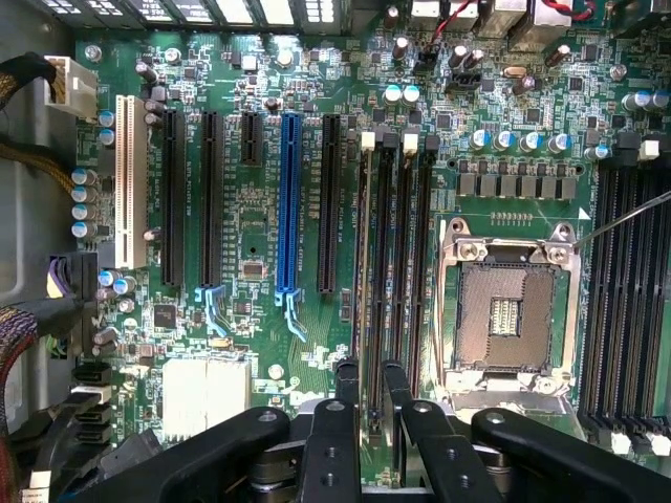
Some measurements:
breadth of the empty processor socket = 4.8 cm
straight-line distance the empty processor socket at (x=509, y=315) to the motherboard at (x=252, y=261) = 13.9 cm
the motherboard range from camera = 21.9 cm
